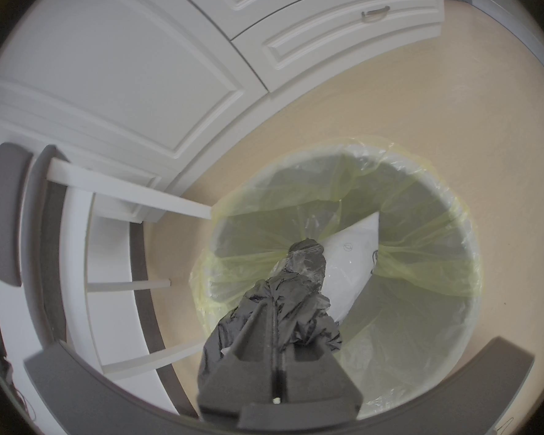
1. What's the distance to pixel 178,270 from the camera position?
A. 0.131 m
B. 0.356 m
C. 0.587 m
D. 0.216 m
C
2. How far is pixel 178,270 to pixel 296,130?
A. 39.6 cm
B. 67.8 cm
B
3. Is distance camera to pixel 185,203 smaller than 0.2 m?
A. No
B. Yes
A
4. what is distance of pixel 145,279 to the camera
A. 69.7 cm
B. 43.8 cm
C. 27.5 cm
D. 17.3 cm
A
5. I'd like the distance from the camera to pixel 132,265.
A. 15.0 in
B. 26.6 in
B
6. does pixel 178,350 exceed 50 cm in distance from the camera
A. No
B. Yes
A
